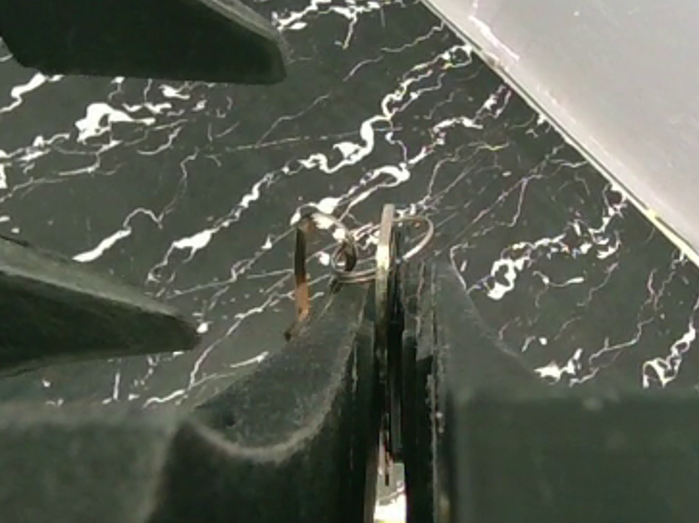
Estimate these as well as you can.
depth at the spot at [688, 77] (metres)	0.643
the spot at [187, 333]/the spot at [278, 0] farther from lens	spot at [278, 0]
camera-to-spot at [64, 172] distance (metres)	0.577
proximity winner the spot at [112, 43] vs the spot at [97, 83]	spot at [112, 43]
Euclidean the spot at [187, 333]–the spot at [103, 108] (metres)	0.503
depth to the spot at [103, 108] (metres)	0.607
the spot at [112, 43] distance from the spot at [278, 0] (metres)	0.550
